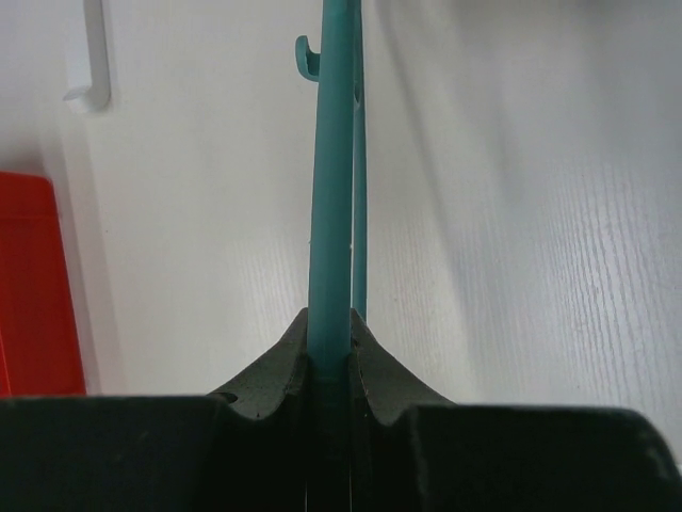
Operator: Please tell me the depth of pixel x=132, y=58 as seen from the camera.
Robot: 37.0 cm
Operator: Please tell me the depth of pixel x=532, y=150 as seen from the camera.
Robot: 26.4 cm
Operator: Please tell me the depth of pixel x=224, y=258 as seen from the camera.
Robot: 35.3 cm
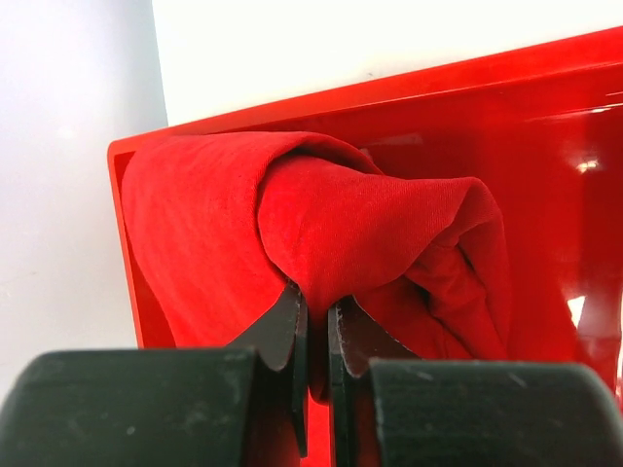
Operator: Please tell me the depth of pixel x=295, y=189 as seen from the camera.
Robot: 13.1 cm
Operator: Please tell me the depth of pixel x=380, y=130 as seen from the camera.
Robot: 25.4 cm
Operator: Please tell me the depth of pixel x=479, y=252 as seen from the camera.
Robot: 17.2 cm
